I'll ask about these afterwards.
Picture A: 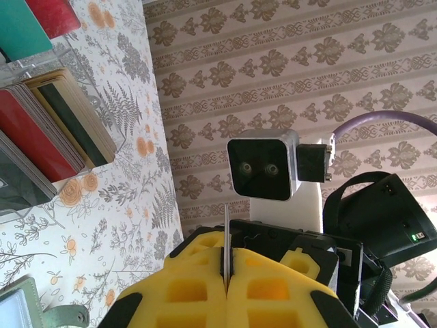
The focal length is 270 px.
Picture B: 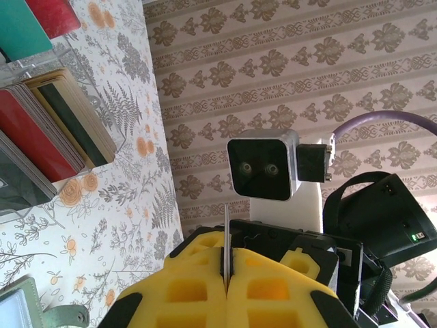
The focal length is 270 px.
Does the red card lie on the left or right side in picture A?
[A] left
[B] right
[A]
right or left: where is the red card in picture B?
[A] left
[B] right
[A]
